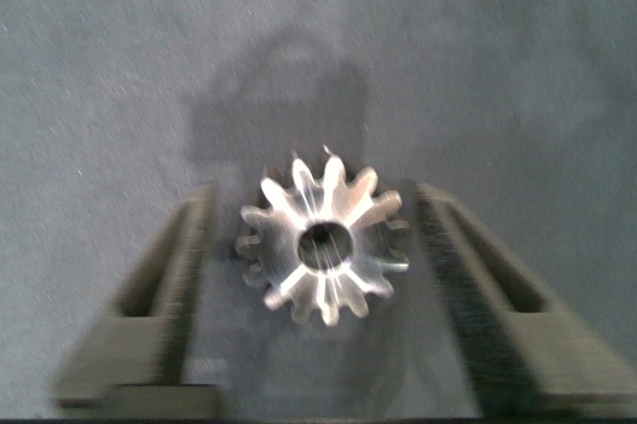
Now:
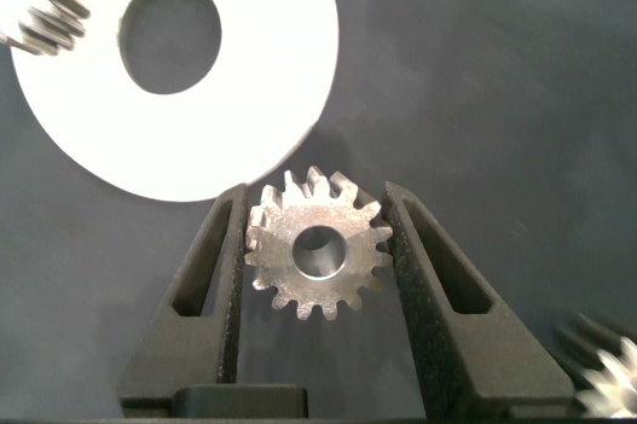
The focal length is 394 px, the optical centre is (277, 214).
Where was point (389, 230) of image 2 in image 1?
on the gripper
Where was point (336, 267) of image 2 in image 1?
moved
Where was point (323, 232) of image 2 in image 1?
moved
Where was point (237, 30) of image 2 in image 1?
out of view
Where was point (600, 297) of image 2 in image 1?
[278, 126]
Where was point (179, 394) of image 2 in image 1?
on the gripper
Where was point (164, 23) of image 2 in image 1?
out of view
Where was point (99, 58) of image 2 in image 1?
out of view
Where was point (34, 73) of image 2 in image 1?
out of view
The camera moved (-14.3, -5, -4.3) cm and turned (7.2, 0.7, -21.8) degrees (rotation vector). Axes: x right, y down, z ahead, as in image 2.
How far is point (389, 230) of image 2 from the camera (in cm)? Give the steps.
Same point in image 1: it moves with the camera, so can't triangulate
Depth ≈ 10.6 cm
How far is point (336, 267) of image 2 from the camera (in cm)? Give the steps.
Same point in image 1: it moved, so can't triangulate
Depth ≈ 10.9 cm
